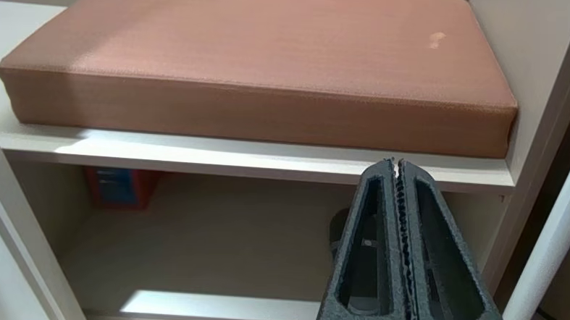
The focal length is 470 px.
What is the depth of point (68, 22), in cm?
67.2
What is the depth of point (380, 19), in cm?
77.6
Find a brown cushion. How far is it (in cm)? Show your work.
Pixel: (261, 45)
Endpoints: (25, 40), (504, 77)
Size in pixels = sqrt((504 - 25)^2 + (77 - 40)^2) = 480 px
True size: about 65.9 cm
Distance from the camera = focal length * true size / size in pixels = 470 * 65.9 / 480 = 64.5 cm
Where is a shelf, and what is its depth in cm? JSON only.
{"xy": [247, 159], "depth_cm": 61.8}
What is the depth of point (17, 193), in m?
0.585
